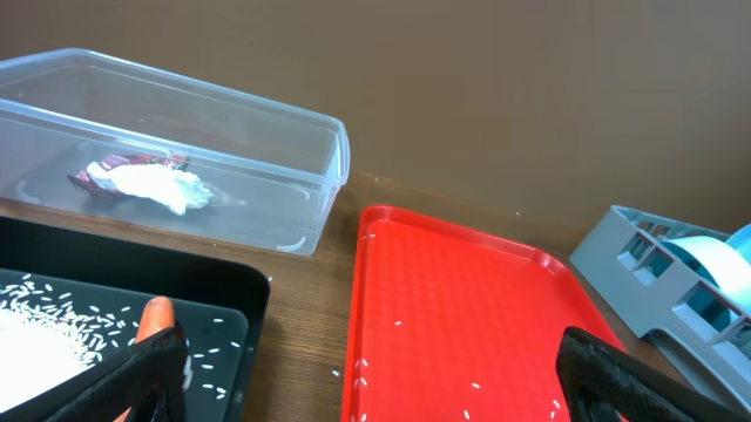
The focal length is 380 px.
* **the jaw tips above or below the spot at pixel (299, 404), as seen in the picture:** above
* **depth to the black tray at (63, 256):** 272 millimeters
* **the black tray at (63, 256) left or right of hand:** left
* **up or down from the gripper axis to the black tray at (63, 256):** down
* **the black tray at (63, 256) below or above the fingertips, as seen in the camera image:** above
